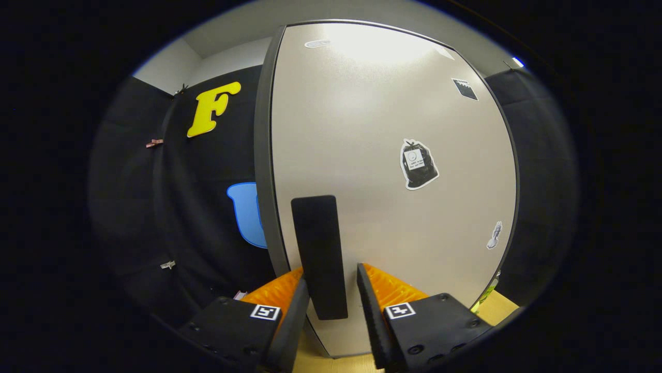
Could you work out the distance between pixel [350, 187] and the shoe cabinet door at [382, 134]?
(A) 59 millimetres (B) 104 millimetres
(A) 59 millimetres
Looking at this photo, what's the depth of the shoe cabinet door at [382, 134]?
(A) 395 millimetres (B) 132 millimetres (C) 229 millimetres
(B) 132 millimetres
Pixel [457, 232] from pixel [428, 225], distance?
(A) 51 millimetres (B) 78 millimetres
(A) 51 millimetres
How far is pixel [367, 284] from where the picture was taken?
(A) 21 millimetres (B) 45 millimetres (C) 98 millimetres (D) 9 millimetres
(C) 98 millimetres
how far away is pixel [457, 232] from the camera in this shot
(A) 150 millimetres (B) 69 millimetres
(A) 150 millimetres
Depth estimate for pixel [418, 192], please.
(A) 139 millimetres (B) 90 millimetres
(A) 139 millimetres
For this image, determine the depth of pixel [428, 225].
(A) 267 millimetres (B) 144 millimetres
(B) 144 millimetres
Tell me if pixel [350, 187] is beyond 75 millimetres from the camera.
(A) No (B) Yes
(B) Yes
